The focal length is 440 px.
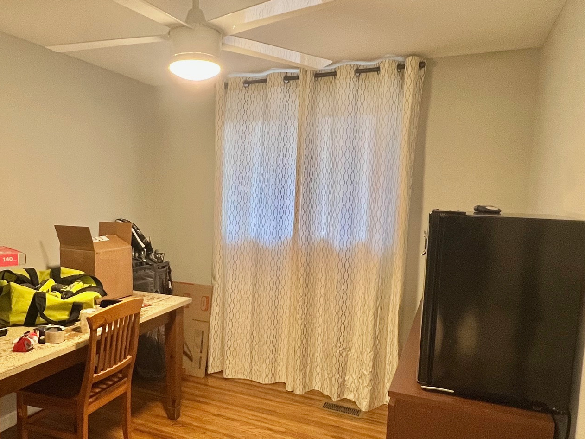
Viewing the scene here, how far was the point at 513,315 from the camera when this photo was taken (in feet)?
4.89

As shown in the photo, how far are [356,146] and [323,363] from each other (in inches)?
60.4

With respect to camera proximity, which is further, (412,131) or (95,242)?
(412,131)

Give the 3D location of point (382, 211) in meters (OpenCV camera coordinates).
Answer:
(0.57, -0.05, 3.04)

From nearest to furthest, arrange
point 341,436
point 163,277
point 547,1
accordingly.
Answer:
point 547,1, point 341,436, point 163,277

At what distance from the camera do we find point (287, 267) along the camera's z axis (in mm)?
3236

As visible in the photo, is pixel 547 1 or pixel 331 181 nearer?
pixel 547 1

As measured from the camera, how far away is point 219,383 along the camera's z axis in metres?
3.30

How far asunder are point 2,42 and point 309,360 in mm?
2830

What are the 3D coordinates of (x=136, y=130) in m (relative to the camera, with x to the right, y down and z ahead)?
(-1.26, -0.72, 3.47)

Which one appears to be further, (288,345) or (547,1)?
(288,345)

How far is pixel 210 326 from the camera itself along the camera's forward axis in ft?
11.2

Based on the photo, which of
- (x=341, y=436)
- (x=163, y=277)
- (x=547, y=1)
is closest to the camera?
(x=547, y=1)

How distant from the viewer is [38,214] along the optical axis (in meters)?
2.59

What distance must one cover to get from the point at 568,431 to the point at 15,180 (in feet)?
9.16

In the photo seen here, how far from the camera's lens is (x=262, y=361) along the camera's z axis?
3.35 meters

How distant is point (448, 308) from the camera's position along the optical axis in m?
1.54

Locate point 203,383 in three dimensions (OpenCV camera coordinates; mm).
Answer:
(-688, 1256, 3288)

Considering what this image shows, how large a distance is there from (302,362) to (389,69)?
207 centimetres

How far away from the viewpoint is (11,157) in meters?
2.39

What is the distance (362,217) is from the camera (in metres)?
3.10

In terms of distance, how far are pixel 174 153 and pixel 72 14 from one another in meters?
1.62

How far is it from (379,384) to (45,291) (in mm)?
2226
